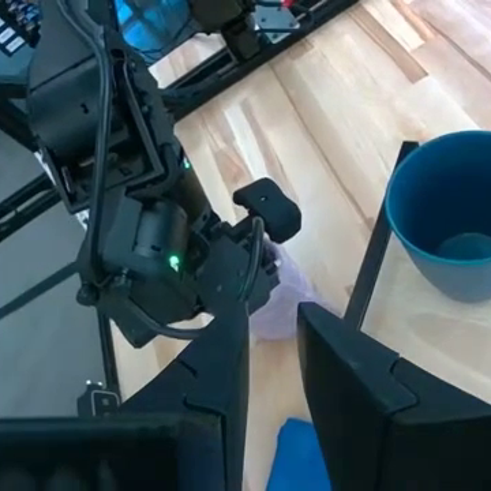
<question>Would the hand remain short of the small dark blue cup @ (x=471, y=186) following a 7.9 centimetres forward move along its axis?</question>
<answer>Yes.</answer>
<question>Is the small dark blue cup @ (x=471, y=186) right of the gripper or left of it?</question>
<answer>From what I can see, right.</answer>
